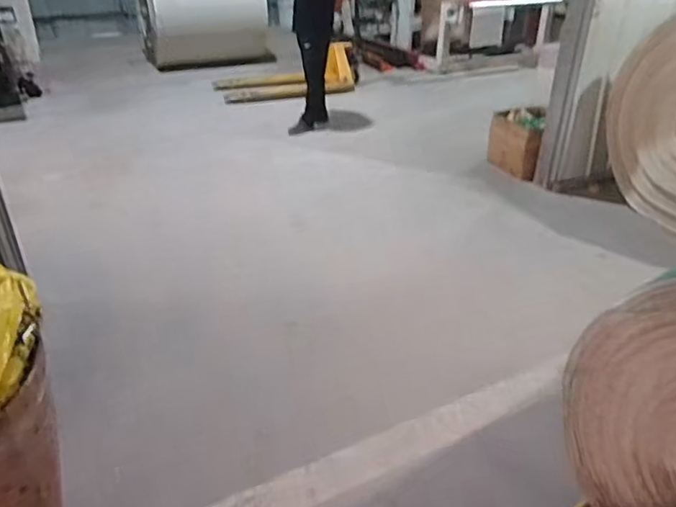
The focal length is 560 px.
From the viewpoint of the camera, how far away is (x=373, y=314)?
2.302 meters

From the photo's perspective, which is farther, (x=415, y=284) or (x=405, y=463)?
(x=415, y=284)

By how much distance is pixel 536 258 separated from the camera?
2.718 m

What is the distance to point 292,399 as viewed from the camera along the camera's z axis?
1850mm

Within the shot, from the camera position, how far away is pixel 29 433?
4.563 ft

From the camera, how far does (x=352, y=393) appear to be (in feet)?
6.088

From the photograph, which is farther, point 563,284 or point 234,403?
point 563,284

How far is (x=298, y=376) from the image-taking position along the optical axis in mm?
1924

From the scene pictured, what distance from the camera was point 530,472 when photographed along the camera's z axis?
6.177ft

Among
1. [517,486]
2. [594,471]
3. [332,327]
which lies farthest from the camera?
[332,327]

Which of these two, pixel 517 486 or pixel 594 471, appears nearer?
pixel 594 471

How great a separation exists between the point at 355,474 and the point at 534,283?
46.55 inches

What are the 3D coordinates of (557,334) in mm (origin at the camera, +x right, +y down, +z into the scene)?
(828, 306, 2097)

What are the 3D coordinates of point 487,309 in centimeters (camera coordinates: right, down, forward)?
(62.0, 23.1, 230.0)

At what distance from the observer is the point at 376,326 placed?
222.9cm

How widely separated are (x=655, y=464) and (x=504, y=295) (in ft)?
3.760

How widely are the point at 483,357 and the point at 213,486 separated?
1.050m

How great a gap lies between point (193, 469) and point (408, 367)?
0.807 meters

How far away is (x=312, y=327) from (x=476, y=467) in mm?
765

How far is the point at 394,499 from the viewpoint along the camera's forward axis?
175.1 centimetres

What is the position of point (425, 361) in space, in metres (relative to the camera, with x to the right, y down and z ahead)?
(0.324, 0.397, 2.049)

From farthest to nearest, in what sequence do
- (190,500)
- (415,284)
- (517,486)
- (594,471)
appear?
(415,284) > (517,486) > (190,500) > (594,471)

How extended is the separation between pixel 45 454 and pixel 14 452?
0.361 feet
